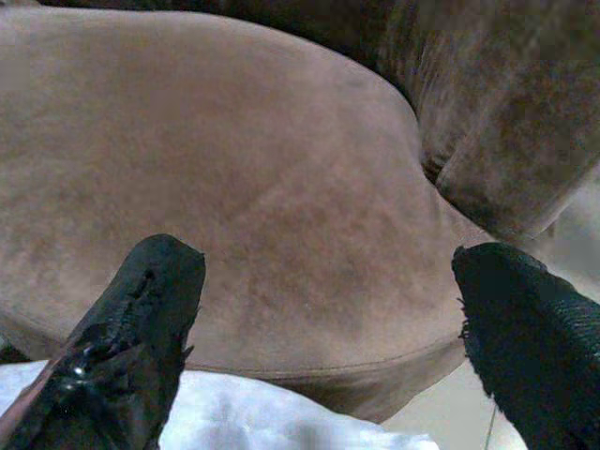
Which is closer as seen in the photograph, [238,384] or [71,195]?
[238,384]

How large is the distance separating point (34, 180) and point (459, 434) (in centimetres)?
59.3

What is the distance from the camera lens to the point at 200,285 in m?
0.098

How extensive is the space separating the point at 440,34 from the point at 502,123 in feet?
0.380

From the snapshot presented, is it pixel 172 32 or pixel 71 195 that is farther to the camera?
pixel 172 32

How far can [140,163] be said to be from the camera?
28.1cm

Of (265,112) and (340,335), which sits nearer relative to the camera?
(340,335)

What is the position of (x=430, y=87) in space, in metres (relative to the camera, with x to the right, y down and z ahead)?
(0.113, -0.115, 0.323)

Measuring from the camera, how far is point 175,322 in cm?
8.0

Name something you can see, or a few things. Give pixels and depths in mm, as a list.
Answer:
- sofa seat (235, 170): 292 mm

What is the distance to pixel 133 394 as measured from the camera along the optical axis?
63 mm

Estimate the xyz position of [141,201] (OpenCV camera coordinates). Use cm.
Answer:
(-10.8, -1.4, 25.9)

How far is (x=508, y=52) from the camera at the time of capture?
24.1 centimetres

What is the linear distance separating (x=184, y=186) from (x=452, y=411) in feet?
1.697

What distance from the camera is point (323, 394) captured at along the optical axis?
0.244 m

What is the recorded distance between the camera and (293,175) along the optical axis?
0.299 metres

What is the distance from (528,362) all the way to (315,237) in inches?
7.68

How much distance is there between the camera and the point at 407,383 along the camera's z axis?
28.8 centimetres
